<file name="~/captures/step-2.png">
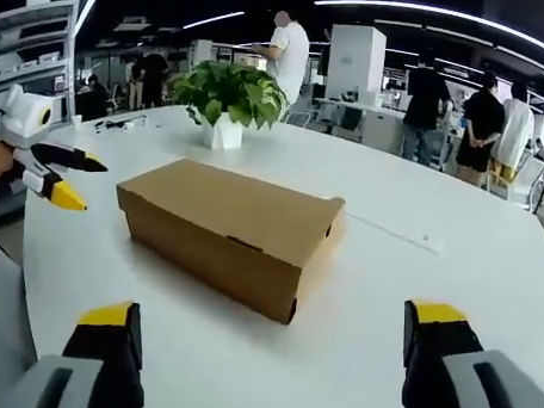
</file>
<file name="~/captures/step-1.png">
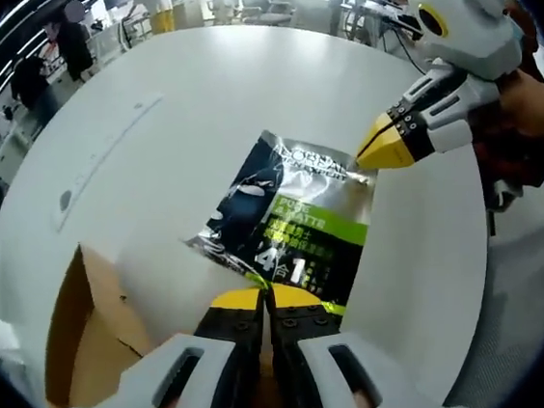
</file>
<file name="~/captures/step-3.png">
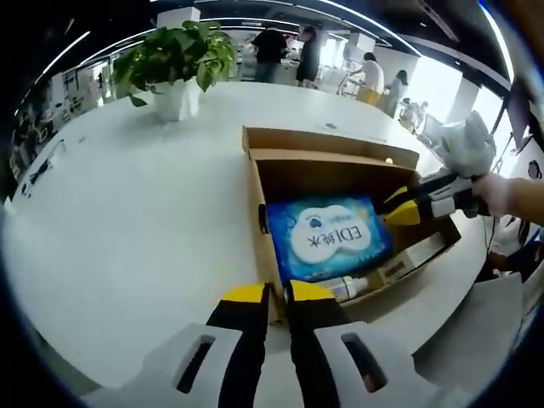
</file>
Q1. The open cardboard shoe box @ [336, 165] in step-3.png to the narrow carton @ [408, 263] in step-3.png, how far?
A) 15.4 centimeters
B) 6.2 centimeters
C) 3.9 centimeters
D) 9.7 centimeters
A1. A

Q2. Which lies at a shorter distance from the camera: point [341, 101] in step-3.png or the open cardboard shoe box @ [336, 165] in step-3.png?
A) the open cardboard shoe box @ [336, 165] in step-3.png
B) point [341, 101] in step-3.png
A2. A

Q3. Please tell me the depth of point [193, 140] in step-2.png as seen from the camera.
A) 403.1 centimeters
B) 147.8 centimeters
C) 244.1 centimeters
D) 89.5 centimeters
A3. D

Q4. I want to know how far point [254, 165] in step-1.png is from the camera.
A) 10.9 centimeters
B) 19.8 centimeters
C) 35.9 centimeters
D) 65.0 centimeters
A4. B

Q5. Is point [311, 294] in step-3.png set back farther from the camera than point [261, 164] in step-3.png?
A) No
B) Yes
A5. A

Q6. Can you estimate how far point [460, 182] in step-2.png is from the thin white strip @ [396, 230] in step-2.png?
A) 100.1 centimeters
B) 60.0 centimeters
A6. B

